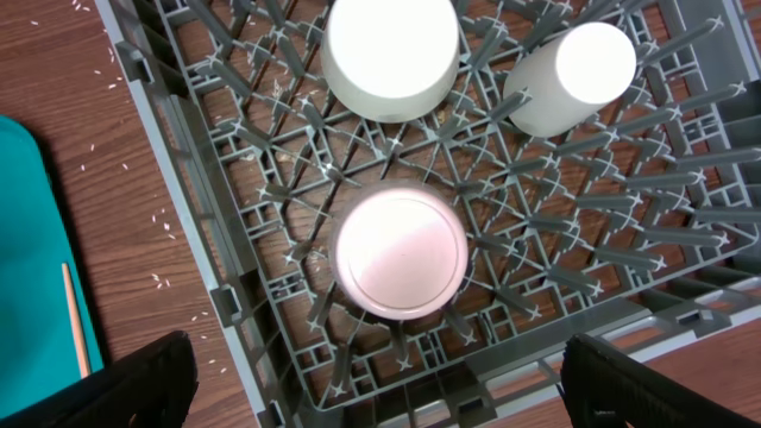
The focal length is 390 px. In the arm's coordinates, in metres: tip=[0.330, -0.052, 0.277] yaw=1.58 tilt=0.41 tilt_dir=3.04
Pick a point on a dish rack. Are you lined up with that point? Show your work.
Dish rack: at (220, 279)
Where the gripper would land: (366, 254)
Offset right in the image ≈ -0.107 m
Offset up in the image ≈ -0.020 m
Image right, in the arm's axes = (cos(yaw), sin(yaw)) = (cos(1.58), sin(1.58)) = (-0.009, 1.000)
Image up, in the arm's axes = (-sin(yaw), cos(yaw)) = (-1.000, -0.009)
Move = offset right × image right + offset up × image up = -0.107 × (-0.009, 1.000) + (-0.020) × (-1.000, -0.009) = (0.021, -0.107) m
Goal = tip + move = (0.330, -0.052) + (0.021, -0.107) = (0.351, -0.159) m
Length of the move = √(0.021² + (-0.107)²) = 0.109 m
Lined up (within 0.02 m)? 0.109 ≥ 0.02, so no
